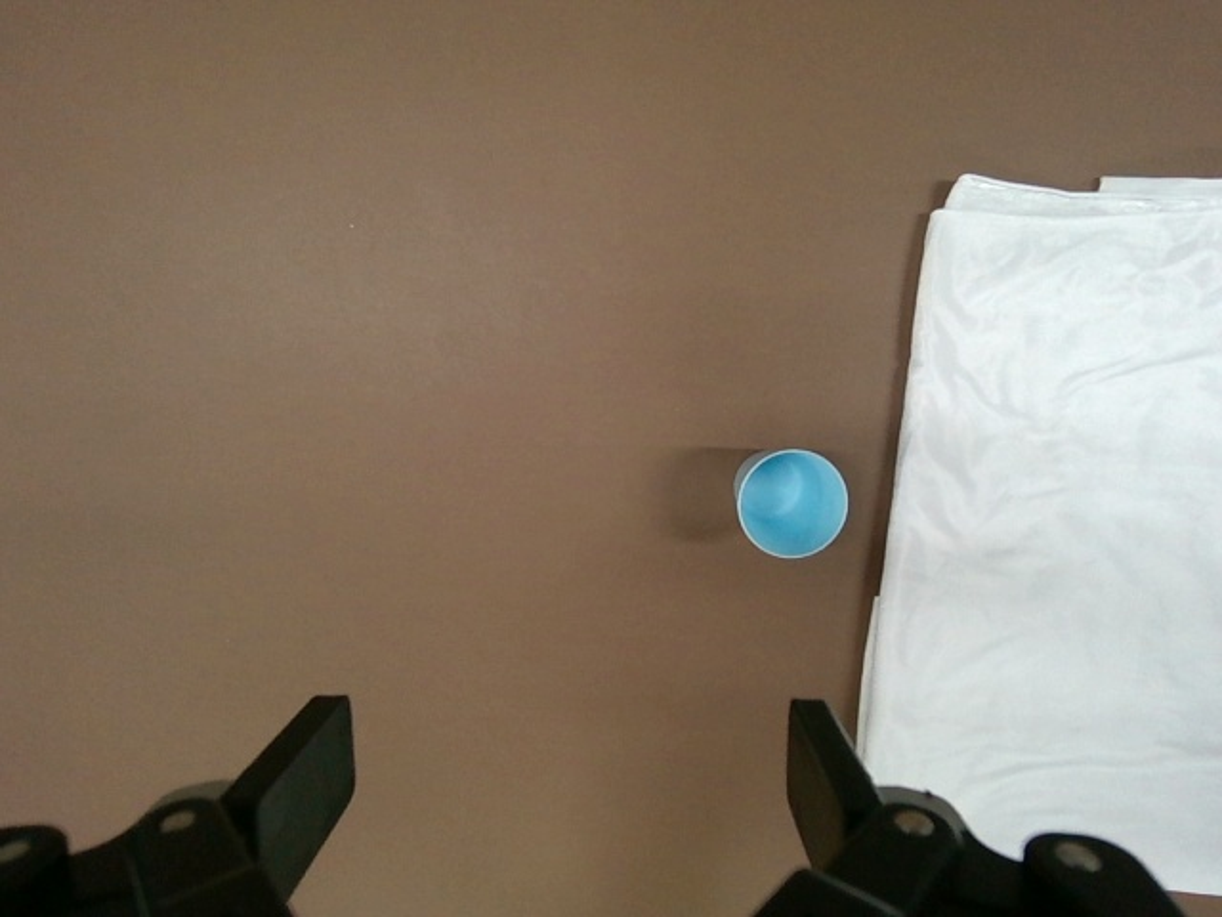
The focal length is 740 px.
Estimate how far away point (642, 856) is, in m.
0.641
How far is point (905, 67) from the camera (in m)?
0.550
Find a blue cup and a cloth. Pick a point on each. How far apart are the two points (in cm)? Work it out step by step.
Blue cup: at (791, 495), depth ≈ 57.3 cm
Cloth: at (1041, 688), depth ≈ 60.2 cm
Offset in the image plane ≈ 26.6 cm
Depth offset = 60.2 − 57.3 = 2.9 cm
Total distance = √(offset in the image plane² + depth offset²) = √(26.6² + 2.9²) = 26.8 cm
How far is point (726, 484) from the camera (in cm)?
59.5
